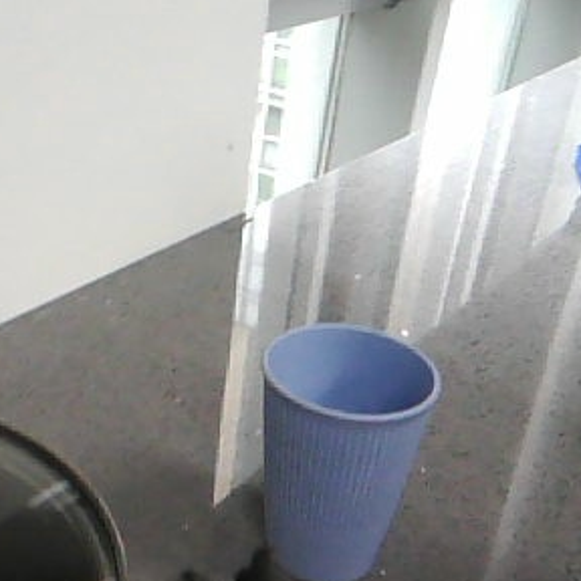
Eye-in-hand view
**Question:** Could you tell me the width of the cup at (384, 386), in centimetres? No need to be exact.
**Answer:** 7cm

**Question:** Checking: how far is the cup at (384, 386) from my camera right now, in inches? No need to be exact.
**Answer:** 19in

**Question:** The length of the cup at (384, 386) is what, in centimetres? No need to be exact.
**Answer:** 12cm

